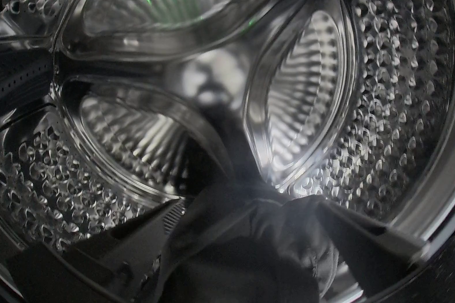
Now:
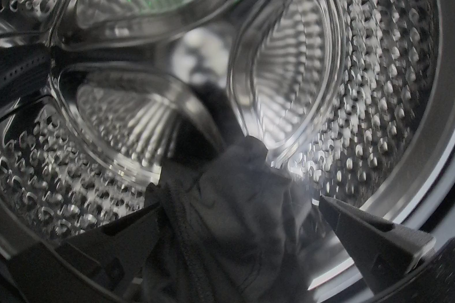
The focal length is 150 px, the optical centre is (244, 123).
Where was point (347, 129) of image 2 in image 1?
[357, 156]
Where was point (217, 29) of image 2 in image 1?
[232, 48]
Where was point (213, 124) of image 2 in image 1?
[222, 145]
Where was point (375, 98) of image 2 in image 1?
[387, 127]
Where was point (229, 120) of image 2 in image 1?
[239, 143]
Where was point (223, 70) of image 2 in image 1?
[237, 92]
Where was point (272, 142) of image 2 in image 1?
[280, 164]
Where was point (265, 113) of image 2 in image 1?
[274, 133]
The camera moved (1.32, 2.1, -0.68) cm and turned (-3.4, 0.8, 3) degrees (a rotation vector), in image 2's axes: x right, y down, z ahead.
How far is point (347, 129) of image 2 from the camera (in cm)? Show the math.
Same point in image 1: (357, 156)
Lens distortion: too large to triangulate
Depth by eye ≈ 22.2 cm
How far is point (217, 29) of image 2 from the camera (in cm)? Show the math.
Same point in image 1: (232, 48)
Lens distortion: too large to triangulate
Depth by eye ≈ 17.3 cm
